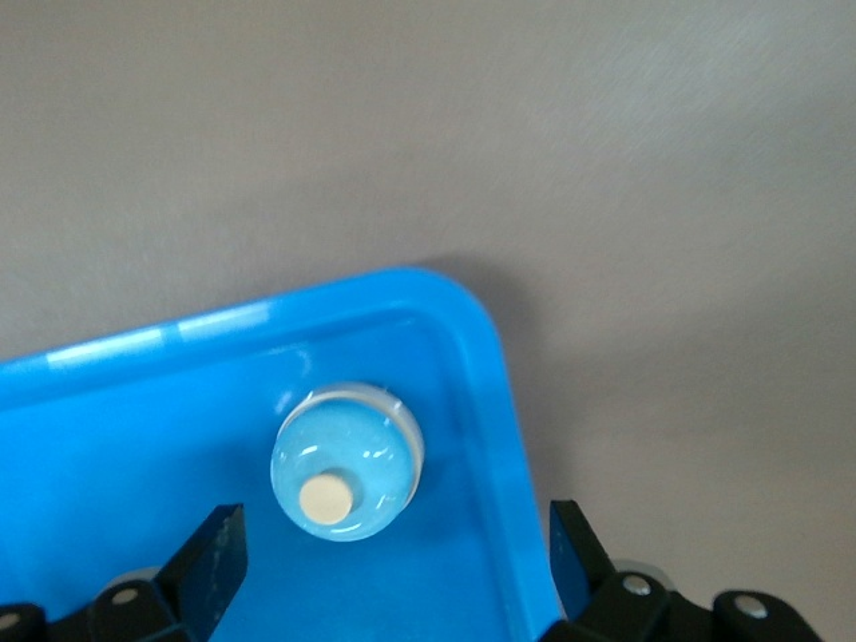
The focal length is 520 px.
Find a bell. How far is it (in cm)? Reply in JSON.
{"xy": [347, 462], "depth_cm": 19.5}
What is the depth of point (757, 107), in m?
0.19
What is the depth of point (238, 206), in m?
0.22
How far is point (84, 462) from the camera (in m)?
0.25
